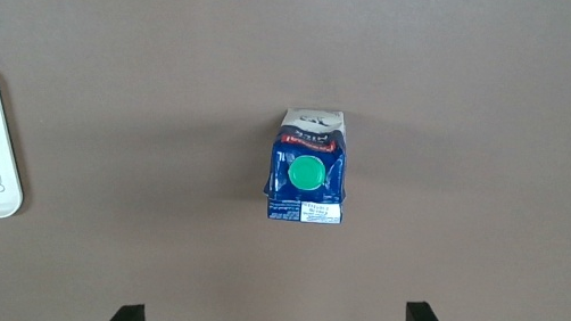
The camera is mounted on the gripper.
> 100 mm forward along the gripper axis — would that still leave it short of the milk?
yes
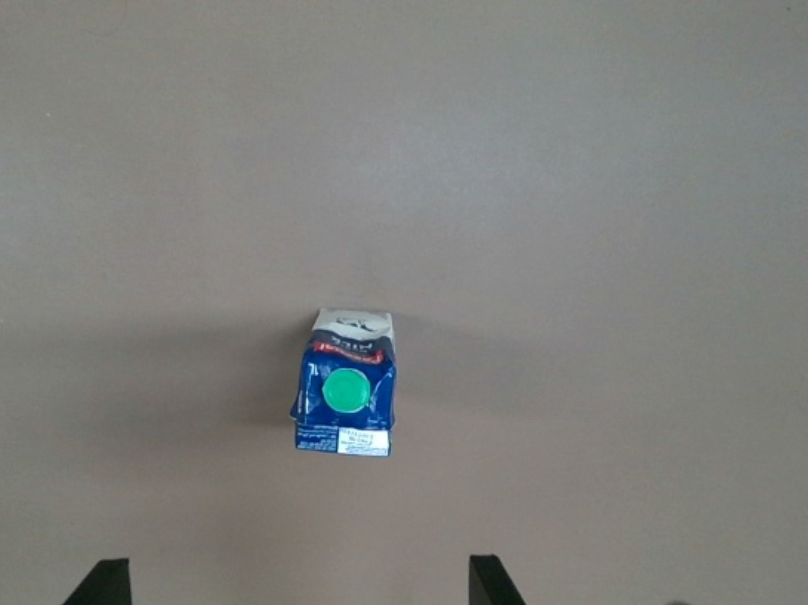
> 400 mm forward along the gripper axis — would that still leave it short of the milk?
no
